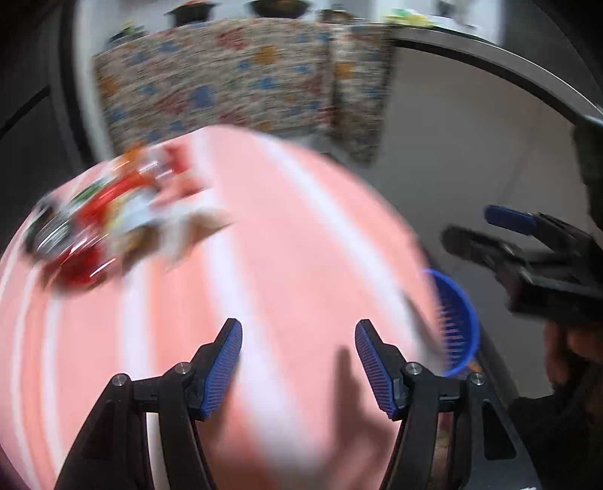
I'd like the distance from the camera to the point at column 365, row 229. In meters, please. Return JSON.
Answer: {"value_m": 0.199}
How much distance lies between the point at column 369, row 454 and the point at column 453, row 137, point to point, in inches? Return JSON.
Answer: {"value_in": 27.4}
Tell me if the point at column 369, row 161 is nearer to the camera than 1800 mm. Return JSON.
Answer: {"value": true}
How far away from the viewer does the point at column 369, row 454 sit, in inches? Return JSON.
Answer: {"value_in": 3.5}
